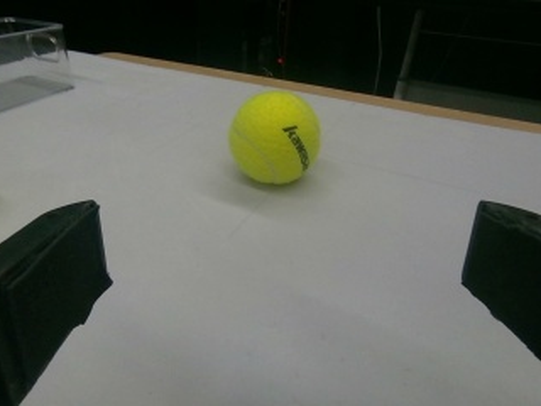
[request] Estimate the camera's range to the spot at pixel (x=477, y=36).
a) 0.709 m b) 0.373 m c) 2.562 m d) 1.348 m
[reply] d
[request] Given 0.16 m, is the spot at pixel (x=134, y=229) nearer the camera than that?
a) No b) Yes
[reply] a
